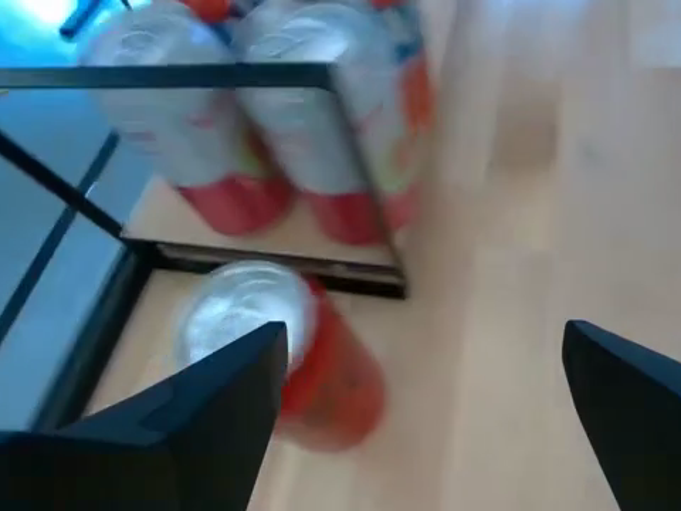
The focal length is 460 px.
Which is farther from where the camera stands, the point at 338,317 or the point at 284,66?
the point at 338,317

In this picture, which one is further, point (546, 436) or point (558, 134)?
point (558, 134)

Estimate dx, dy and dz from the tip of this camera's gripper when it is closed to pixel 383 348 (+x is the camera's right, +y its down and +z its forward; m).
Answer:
(0.009, 0.037, 0.175)

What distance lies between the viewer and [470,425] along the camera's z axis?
247 mm

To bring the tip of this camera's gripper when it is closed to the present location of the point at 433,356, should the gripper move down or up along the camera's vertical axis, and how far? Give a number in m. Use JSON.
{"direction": "down", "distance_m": 0.041}

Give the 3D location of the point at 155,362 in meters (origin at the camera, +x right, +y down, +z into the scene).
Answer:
(-0.126, 0.073, 0.323)

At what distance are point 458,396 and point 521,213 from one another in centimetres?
13.1

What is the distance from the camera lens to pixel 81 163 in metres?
1.453

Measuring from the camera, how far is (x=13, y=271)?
1.541m

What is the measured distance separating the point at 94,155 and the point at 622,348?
162.9 cm

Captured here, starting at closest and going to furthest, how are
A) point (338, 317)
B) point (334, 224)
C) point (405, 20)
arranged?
point (338, 317) < point (405, 20) < point (334, 224)

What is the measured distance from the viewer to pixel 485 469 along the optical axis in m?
0.234

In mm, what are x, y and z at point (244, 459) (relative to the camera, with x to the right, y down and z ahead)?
(-17, 37, 83)

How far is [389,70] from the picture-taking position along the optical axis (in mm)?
188

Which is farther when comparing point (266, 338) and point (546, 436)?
point (546, 436)

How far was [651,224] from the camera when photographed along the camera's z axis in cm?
27.4

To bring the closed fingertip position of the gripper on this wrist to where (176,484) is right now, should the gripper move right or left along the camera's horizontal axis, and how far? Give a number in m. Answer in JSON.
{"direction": "left", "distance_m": 0.040}

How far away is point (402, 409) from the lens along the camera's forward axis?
0.262 m

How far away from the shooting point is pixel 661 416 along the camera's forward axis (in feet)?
0.224

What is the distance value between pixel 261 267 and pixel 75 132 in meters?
1.625

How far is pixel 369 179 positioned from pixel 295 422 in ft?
0.335

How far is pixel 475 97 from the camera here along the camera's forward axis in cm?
36.7

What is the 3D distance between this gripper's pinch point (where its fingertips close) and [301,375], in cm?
6.9

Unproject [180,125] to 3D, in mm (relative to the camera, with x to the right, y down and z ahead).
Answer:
(-72, -59, 216)

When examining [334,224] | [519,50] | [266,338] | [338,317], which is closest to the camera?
[266,338]

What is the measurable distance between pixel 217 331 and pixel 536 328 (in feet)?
0.607
